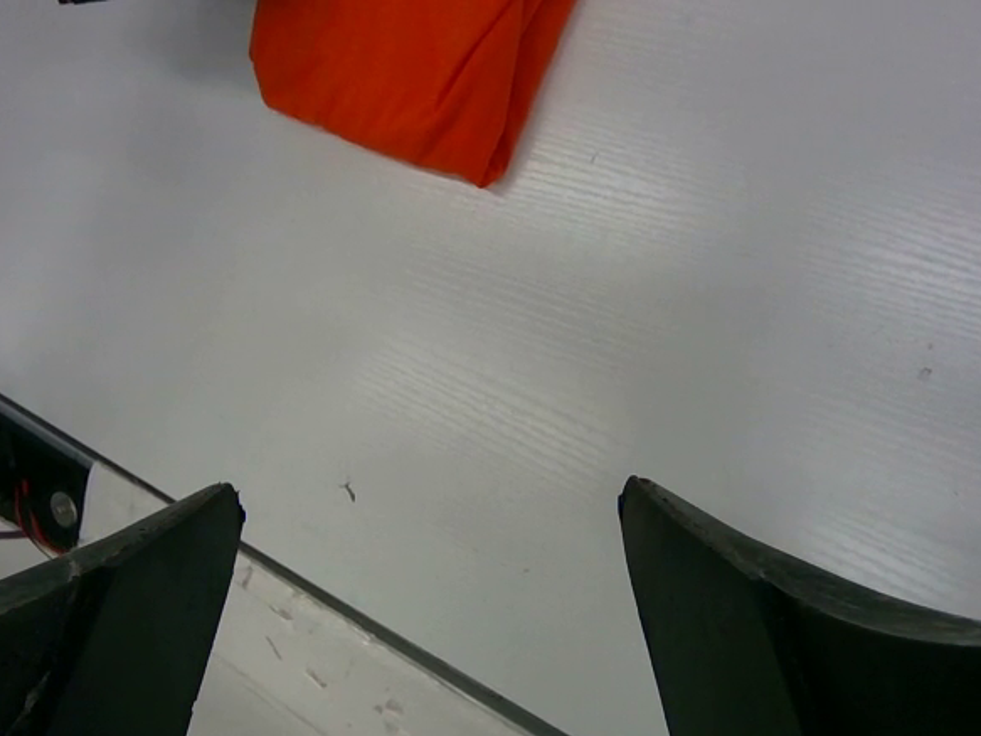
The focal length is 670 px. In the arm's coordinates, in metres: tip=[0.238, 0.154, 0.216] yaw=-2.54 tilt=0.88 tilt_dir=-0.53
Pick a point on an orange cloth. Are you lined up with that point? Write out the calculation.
Orange cloth: pixel (428, 83)
Where the gripper would land if lowered straight down: (625, 410)
Error right in the picture ≈ -0.083 m
Error up in the picture ≈ 0.151 m
Picture right, in the arm's axes = (cos(yaw), sin(yaw)) = (cos(-2.54), sin(-2.54)) = (-0.824, -0.566)
Picture up, in the arm's axes = (-sin(yaw), cos(yaw)) = (0.566, -0.824)
Move = error right × picture right + error up × picture up = -0.083 × (-0.824, -0.566) + 0.151 × (0.566, -0.824) = (0.154, -0.077) m
Goal = tip + move = (0.238, 0.154) + (0.154, -0.077) = (0.392, 0.077) m
Length of the move = √(0.154² + (-0.077)²) = 0.172 m
Lined up (within 0.02 m)? 0.172 ≥ 0.02, so no
